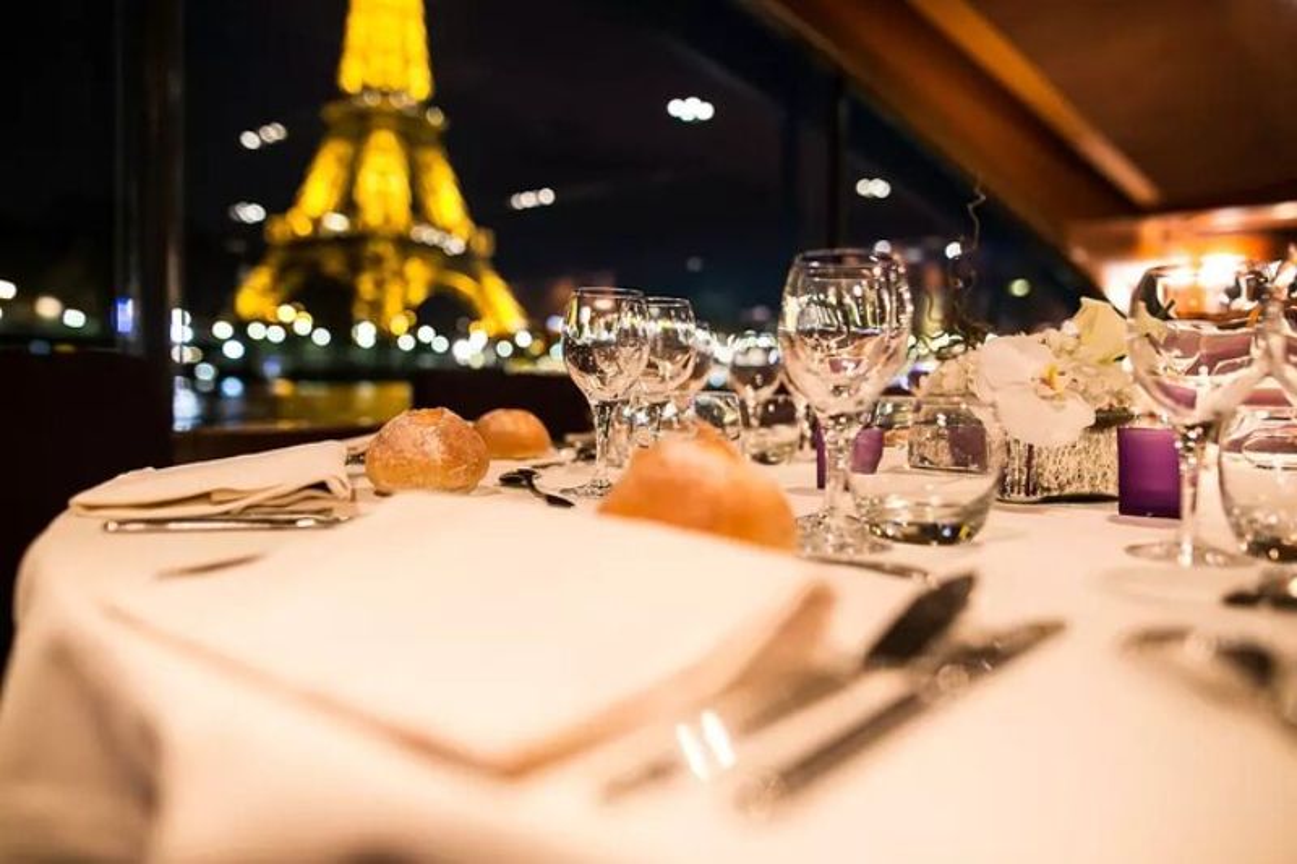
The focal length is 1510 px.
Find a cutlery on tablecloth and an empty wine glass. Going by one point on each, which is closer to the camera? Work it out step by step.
Cutlery on tablecloth: at (803, 686), depth ≈ 51.1 cm
Empty wine glass: at (843, 367), depth ≈ 80.4 cm
Compare the depths: 51.1 < 80.4
Closer to the camera: cutlery on tablecloth
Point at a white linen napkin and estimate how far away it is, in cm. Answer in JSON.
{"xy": [493, 623], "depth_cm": 51.3}
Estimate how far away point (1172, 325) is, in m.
0.768
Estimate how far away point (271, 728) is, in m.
0.472
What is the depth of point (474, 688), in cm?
46.9
